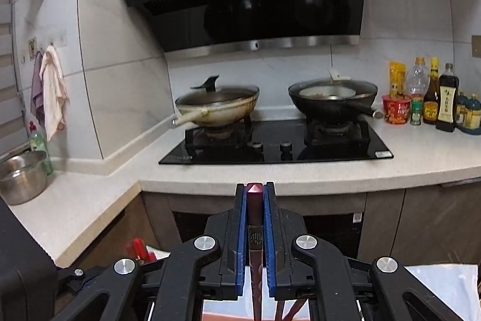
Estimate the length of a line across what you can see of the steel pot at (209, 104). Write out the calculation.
True size: about 30.3 cm
Opposite edges: (175, 100), (256, 102)
Size in pixels = sqrt((256 - 175)^2 + (102 - 100)^2) = 81 px
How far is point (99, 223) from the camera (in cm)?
54.0
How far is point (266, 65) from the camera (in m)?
1.15
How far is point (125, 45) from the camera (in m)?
0.89
